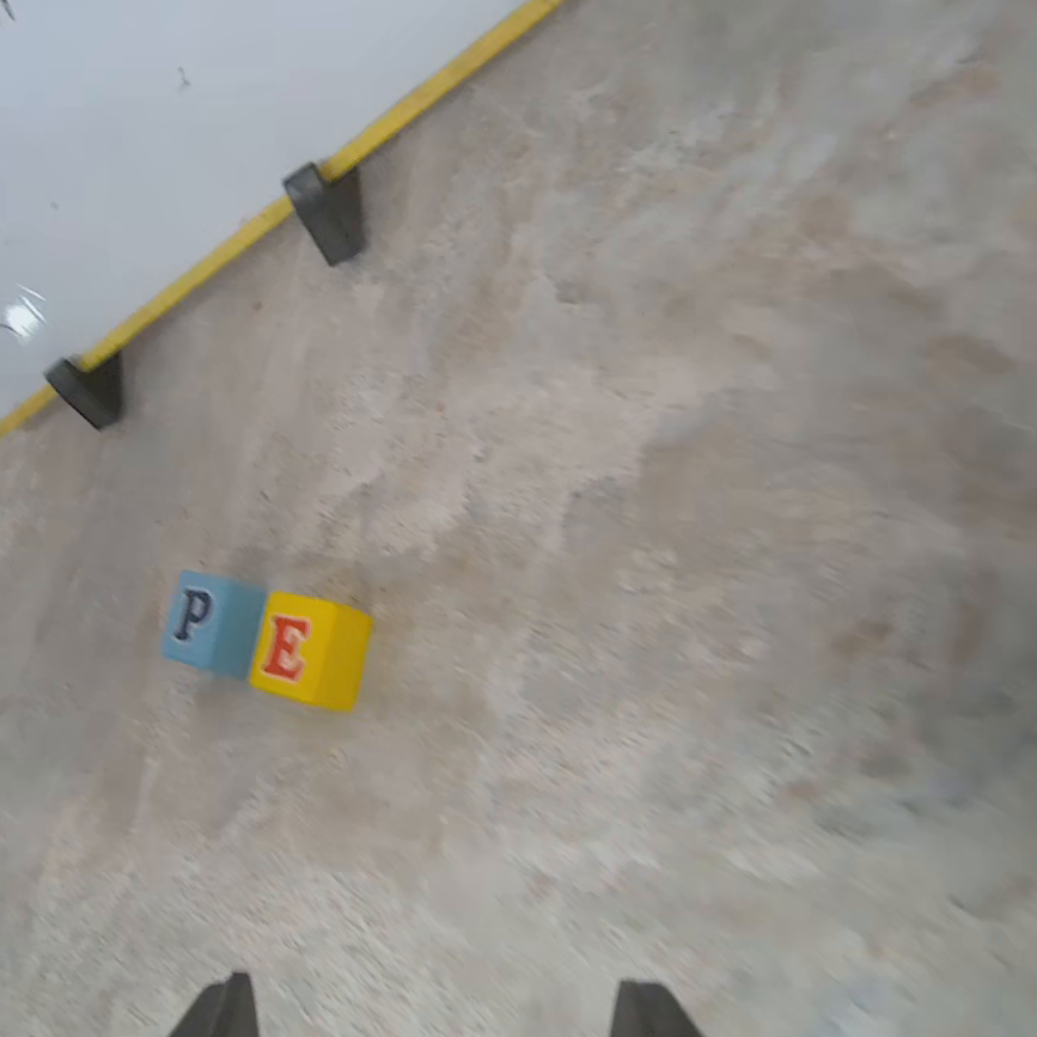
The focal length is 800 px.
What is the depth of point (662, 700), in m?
0.200
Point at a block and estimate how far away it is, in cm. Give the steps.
Location: (311, 650)
Edge pixels: (258, 638), (363, 663)
Apparent span = sqrt((363 - 258)^2 + (663 - 638)^2) = 108 px
Real span: about 3.5 cm
Depth = focal length * real span / apparent span = 800 * 3.5 / 108 = 25.9 cm
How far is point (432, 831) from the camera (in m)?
0.230
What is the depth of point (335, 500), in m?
0.282
